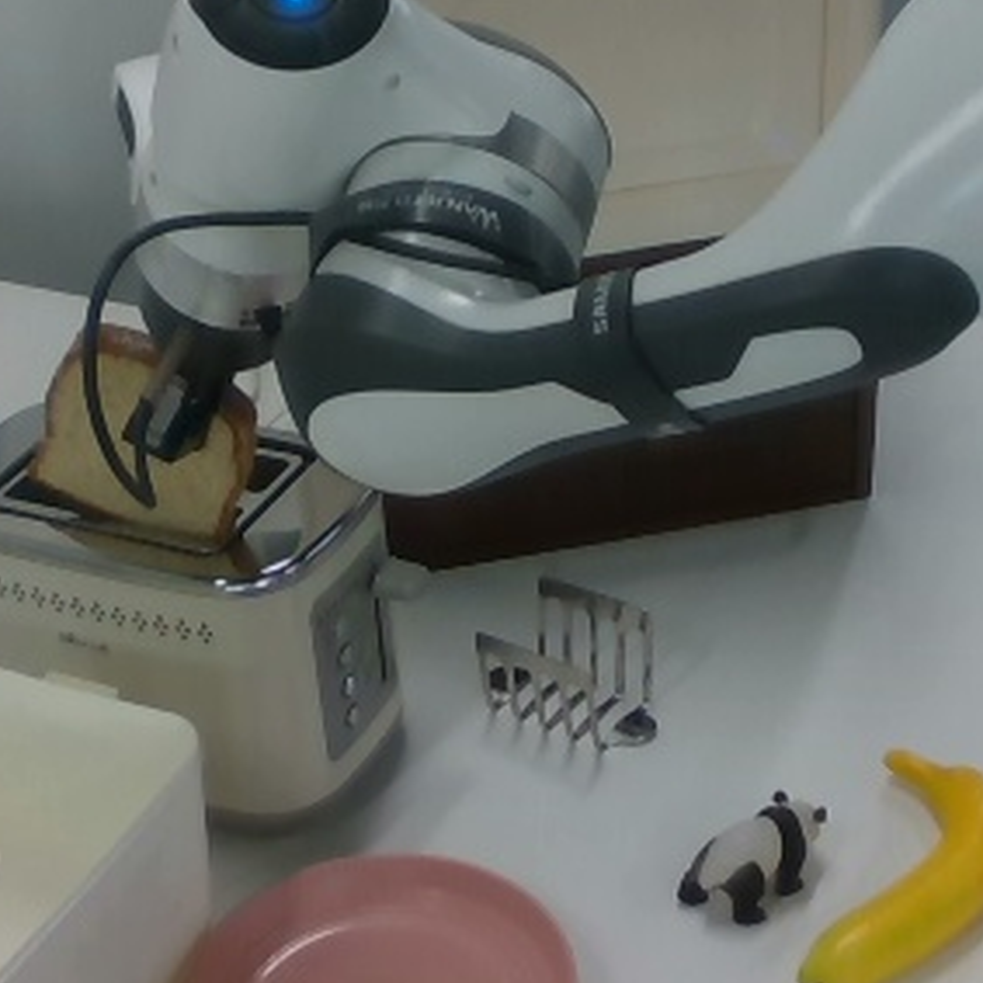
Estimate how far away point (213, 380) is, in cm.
99.1
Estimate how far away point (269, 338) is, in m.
0.93
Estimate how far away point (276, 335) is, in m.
0.93
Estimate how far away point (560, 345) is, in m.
0.71
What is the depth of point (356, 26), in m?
0.75
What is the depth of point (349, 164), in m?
0.80
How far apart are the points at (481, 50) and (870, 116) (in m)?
0.17
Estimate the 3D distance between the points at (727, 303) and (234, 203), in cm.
21.3
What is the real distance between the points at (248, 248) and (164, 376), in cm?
13.8
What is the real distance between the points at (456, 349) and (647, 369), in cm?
6.8
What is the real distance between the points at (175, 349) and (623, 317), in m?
0.29
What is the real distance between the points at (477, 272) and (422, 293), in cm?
2.3
